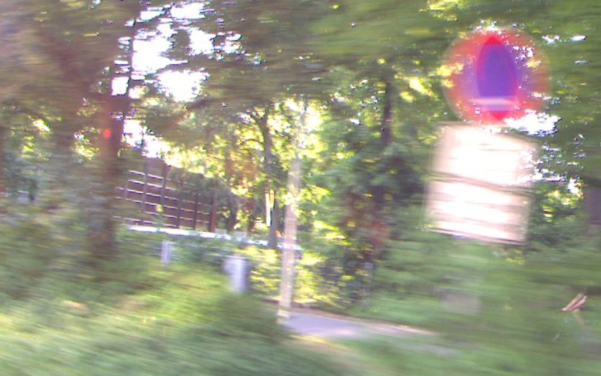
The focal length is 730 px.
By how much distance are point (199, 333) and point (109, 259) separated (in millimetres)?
1881

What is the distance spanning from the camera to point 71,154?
9895 mm

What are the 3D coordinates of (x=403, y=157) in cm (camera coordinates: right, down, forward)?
(288, -81, 2062)

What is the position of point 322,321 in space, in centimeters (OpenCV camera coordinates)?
(51, 301, 1738)

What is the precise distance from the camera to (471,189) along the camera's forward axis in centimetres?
458

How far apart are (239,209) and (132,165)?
175 feet

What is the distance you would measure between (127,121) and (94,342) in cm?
436

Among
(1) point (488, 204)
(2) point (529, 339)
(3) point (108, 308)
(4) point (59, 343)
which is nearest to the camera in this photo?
(1) point (488, 204)

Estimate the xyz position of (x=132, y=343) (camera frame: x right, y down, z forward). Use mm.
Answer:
(-1492, 1373, 6982)

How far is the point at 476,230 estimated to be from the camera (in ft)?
15.0

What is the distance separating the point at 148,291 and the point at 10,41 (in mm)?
3013

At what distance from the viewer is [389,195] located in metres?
22.3

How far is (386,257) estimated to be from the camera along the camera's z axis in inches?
823

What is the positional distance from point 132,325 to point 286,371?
178 cm

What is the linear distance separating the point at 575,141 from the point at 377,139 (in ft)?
52.2

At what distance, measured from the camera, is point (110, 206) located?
32.8 feet

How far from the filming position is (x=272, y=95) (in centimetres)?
822

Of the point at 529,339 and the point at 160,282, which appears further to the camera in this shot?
the point at 160,282

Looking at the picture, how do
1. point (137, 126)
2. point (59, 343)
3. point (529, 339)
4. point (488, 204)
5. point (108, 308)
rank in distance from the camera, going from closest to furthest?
point (488, 204) < point (529, 339) < point (59, 343) < point (108, 308) < point (137, 126)

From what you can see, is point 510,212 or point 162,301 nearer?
point 510,212

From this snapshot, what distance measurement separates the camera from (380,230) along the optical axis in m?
20.8

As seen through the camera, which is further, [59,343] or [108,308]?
[108,308]

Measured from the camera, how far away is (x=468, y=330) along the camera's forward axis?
19731 millimetres
